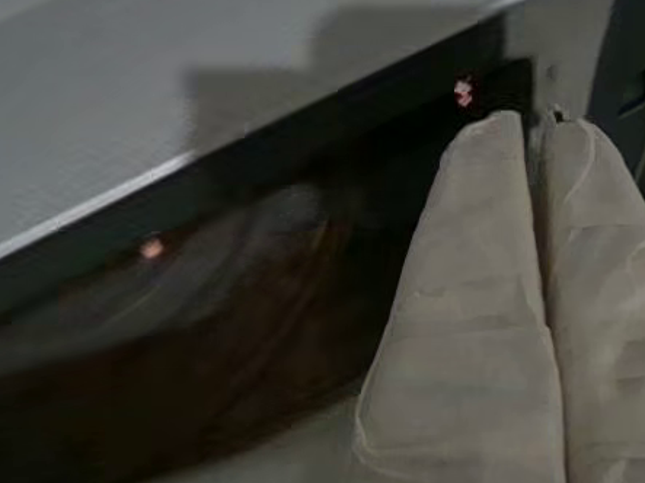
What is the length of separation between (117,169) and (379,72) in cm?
4.2

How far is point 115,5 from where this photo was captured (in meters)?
0.15

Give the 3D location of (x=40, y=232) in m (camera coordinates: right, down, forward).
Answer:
(-0.041, -0.002, 0.145)

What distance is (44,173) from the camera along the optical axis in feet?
0.48

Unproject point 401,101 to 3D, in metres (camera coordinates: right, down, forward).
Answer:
(0.013, -0.023, 0.153)

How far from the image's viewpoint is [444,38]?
0.460 ft

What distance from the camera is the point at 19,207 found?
0.15 m

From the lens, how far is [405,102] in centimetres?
15.4

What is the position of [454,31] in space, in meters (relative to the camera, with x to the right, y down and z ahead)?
(0.020, -0.032, 0.140)

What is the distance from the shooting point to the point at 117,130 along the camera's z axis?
14.6cm

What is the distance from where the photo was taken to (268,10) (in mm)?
147

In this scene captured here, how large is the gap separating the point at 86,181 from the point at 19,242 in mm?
13

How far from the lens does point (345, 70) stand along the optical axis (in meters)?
0.14

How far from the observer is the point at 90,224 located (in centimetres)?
14.7

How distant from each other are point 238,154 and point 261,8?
23 mm
